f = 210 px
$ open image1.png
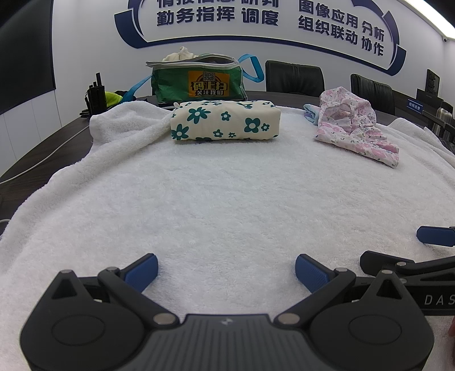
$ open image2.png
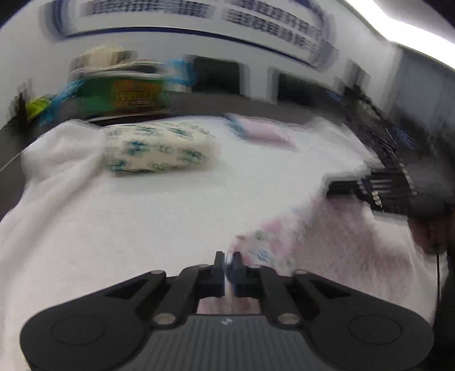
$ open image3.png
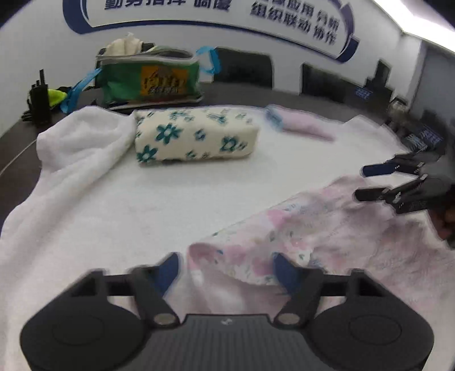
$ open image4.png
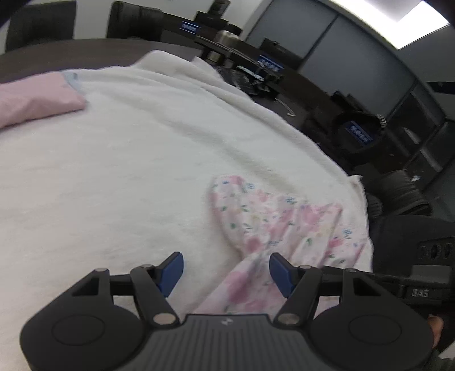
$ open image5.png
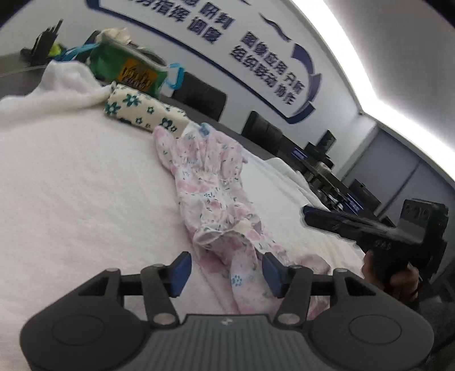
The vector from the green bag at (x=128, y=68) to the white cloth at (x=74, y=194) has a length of fifty-eight centimetres.
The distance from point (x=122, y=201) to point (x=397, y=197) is four hundred sixty-nine centimetres.
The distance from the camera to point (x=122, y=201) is twenty centimetres.
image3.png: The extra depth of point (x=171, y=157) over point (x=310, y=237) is five centimetres.
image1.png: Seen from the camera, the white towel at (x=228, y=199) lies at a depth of twenty-one centimetres.
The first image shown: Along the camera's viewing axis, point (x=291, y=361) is four centimetres out.
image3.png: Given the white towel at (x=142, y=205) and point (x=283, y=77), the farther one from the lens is point (x=283, y=77).
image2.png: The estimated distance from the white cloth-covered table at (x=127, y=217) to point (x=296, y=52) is three hundred twenty-three centimetres.
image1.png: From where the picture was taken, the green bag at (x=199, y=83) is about fifty-four centimetres away.
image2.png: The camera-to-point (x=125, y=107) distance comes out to fifty centimetres.
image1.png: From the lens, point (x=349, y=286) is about seven centimetres away.
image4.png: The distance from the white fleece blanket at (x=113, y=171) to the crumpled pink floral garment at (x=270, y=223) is seventeen centimetres.
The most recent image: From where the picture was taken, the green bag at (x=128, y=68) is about fifty-two centimetres away.
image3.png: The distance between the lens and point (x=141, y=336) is five centimetres.
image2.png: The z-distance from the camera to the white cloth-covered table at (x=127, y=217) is twenty-five centimetres.
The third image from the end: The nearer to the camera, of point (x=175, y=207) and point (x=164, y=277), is point (x=164, y=277).
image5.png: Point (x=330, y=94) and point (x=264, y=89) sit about one hundred forty-seven centimetres from each other.
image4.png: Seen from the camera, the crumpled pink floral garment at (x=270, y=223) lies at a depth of twenty-one centimetres.
